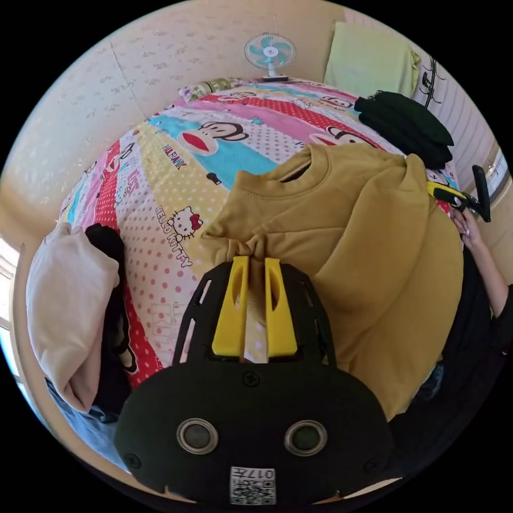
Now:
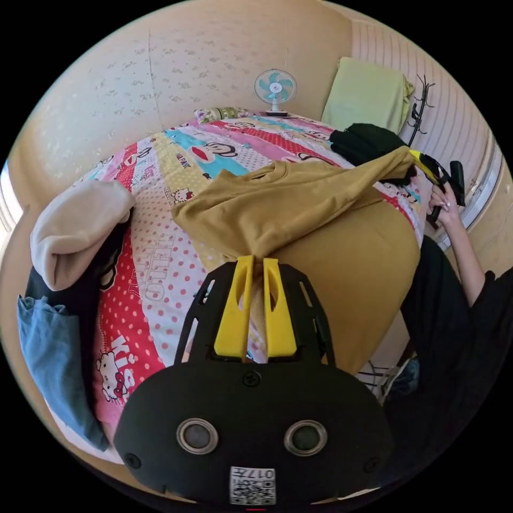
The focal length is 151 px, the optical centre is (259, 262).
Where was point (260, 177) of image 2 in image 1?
[296, 175]
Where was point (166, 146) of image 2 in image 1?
[151, 137]
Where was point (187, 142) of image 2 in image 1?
[176, 127]
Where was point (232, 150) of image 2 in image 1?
[239, 130]
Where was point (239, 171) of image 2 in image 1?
[260, 165]
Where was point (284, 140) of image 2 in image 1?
[301, 110]
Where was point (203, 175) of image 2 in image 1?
[208, 176]
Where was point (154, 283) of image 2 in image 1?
hidden
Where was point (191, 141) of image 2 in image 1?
[180, 126]
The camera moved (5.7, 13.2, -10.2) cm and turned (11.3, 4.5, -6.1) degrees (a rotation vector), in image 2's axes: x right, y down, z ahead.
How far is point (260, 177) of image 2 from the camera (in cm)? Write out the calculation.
In image 1: (296, 175)
Lens distortion: too large to triangulate
Depth: about 36.9 cm
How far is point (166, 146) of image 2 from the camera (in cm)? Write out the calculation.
In image 1: (151, 137)
Lens distortion: too large to triangulate
Depth: about 58.3 cm
